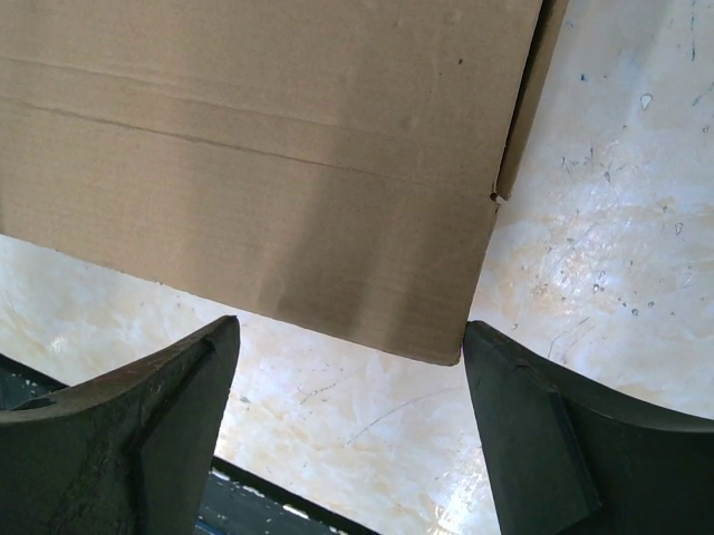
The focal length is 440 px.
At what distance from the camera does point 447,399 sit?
0.824 feet

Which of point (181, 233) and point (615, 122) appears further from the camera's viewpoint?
point (615, 122)

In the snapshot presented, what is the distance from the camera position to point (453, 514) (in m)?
0.280

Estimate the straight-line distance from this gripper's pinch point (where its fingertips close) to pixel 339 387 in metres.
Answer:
0.133

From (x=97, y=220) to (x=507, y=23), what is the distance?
0.494ft

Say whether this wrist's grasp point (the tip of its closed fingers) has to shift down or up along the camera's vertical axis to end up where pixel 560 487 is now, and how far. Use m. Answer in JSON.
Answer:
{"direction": "down", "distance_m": 0.019}

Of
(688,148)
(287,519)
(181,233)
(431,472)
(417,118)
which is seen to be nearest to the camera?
(417,118)

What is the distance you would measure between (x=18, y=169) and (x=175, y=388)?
0.437 ft

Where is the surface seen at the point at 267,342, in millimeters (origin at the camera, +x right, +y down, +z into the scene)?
(-57, 45, 276)

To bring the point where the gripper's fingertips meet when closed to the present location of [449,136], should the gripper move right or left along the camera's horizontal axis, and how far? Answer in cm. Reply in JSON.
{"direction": "right", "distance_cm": 2.9}

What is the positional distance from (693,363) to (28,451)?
0.824ft

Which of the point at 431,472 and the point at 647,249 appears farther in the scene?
the point at 431,472

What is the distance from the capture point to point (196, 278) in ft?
0.500

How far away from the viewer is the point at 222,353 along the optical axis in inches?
5.11

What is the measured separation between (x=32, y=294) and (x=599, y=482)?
1.268 feet

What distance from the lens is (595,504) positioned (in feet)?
0.224

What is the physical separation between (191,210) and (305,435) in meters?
0.199

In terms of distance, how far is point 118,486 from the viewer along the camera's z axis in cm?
7.4

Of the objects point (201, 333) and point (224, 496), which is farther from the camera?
point (224, 496)

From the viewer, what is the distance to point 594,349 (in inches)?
8.51

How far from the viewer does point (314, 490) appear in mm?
311

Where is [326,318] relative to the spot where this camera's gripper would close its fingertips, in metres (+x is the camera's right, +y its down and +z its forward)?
(-0.006, -0.005, -0.006)

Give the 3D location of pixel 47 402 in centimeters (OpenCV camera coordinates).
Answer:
(-5.4, 2.3, 7.5)

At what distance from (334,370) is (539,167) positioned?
6.36 inches

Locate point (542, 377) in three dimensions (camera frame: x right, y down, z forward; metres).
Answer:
(0.040, 0.023, 0.093)

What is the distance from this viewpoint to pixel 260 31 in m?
0.130

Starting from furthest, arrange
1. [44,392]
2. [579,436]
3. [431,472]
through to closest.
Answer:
[44,392] → [431,472] → [579,436]
